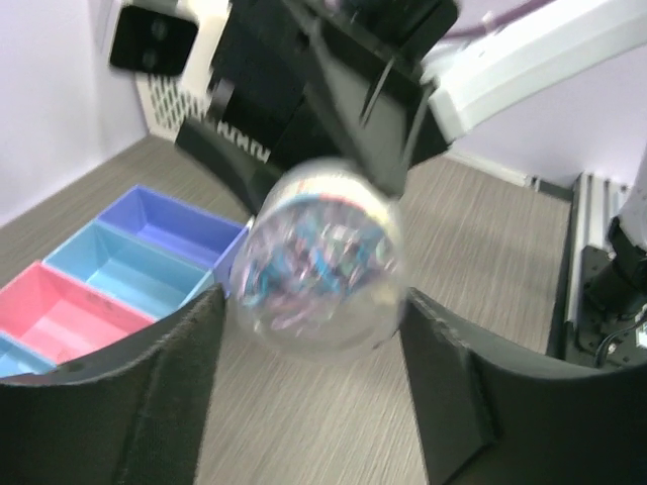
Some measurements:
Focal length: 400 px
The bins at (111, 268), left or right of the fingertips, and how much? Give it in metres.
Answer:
It comes to 0.264 metres to the left.
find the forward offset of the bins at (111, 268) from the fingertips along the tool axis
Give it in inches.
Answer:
Approx. 8.5 inches.
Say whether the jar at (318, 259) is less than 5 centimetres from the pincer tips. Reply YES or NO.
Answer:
YES
